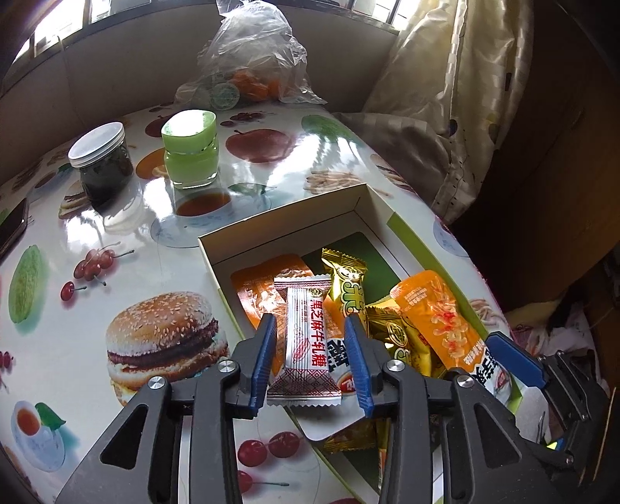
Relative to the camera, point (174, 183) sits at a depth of 19.8 cm.
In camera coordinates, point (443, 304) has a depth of 14.0 cm.
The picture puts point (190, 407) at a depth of 6.4 cm.
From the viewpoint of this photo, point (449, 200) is 49.4 cm away.
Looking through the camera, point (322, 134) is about 30.2 cm away.
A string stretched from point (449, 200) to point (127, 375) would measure 64.2 cm.
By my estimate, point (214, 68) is 25.1 cm from the camera.
